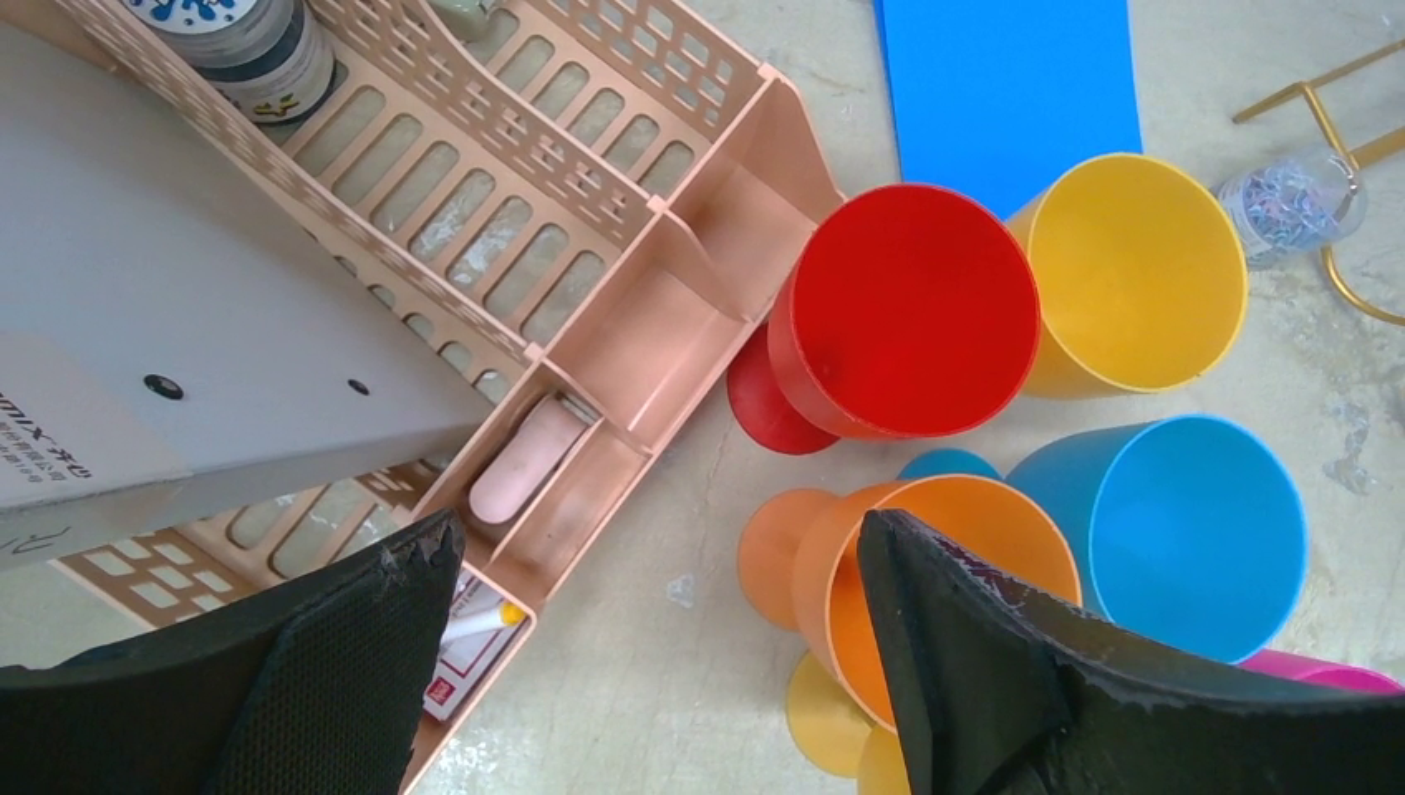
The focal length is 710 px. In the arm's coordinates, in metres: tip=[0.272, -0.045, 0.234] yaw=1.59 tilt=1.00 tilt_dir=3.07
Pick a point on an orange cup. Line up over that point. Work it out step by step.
Orange cup: pixel (1036, 558)
Going straight down, the gripper lands at: (632, 522)
Offset right in the image ~ 0.126 m
Offset up in the image ~ -0.011 m
Image right, in the arm's axes = (cos(yaw), sin(yaw)) = (cos(1.59), sin(1.59)) = (-0.019, 1.000)
Image up, in the arm's axes = (-sin(yaw), cos(yaw)) = (-1.000, -0.019)
Move = offset right * image right + offset up * image up = 0.126 * (-0.019, 1.000) + (-0.011) * (-1.000, -0.019) = (0.009, 0.126) m
Goal = tip + move = (0.272, -0.045) + (0.009, 0.126) = (0.281, 0.081) m
Distance to move = sqrt(0.009**2 + 0.126**2) = 0.126 m
Lined up before moving (within 0.02 m)? 0.126 >= 0.02, so no
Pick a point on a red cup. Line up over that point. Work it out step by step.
Red cup: pixel (895, 360)
Going straight down, the gripper lands at: (632, 522)
Offset right in the image ~ 0.099 m
Offset up in the image ~ 0.065 m
Image right, in the arm's axes = (cos(yaw), sin(yaw)) = (cos(1.59), sin(1.59)) = (-0.019, 1.000)
Image up, in the arm's axes = (-sin(yaw), cos(yaw)) = (-1.000, -0.019)
Move = offset right * image right + offset up * image up = 0.099 * (-0.019, 1.000) + 0.065 * (-1.000, -0.019) = (-0.067, 0.098) m
Goal = tip + move = (0.272, -0.045) + (-0.067, 0.098) = (0.205, 0.053) m
Distance to move = sqrt((-0.067)**2 + 0.098**2) = 0.119 m
Lined up before moving (within 0.02 m)? 0.119 >= 0.02, so no
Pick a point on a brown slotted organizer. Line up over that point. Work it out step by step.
Brown slotted organizer: pixel (559, 181)
Going straight down, the gripper lands at: (632, 522)
Offset right in the image ~ -0.042 m
Offset up in the image ~ 0.164 m
Image right, in the arm's axes = (cos(yaw), sin(yaw)) = (cos(1.59), sin(1.59)) = (-0.019, 1.000)
Image up, in the arm's axes = (-sin(yaw), cos(yaw)) = (-1.000, -0.019)
Move = offset right * image right + offset up * image up = -0.042 * (-0.019, 1.000) + 0.164 * (-1.000, -0.019) = (-0.163, -0.045) m
Goal = tip + move = (0.272, -0.045) + (-0.163, -0.045) = (0.109, -0.090) m
Distance to move = sqrt((-0.163)**2 + (-0.045)**2) = 0.169 m
Lined up before moving (within 0.02 m)? 0.169 >= 0.02, so no
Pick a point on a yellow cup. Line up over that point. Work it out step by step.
Yellow cup: pixel (1124, 232)
Going straight down, the gripper lands at: (632, 522)
Offset right in the image ~ 0.181 m
Offset up in the image ~ 0.112 m
Image right, in the arm's axes = (cos(yaw), sin(yaw)) = (cos(1.59), sin(1.59)) = (-0.019, 1.000)
Image up, in the arm's axes = (-sin(yaw), cos(yaw)) = (-1.000, -0.019)
Move = offset right * image right + offset up * image up = 0.181 * (-0.019, 1.000) + 0.112 * (-1.000, -0.019) = (-0.115, 0.179) m
Goal = tip + move = (0.272, -0.045) + (-0.115, 0.179) = (0.157, 0.134) m
Distance to move = sqrt((-0.115)**2 + 0.179**2) = 0.213 m
Lined up before moving (within 0.02 m)? 0.213 >= 0.02, so no
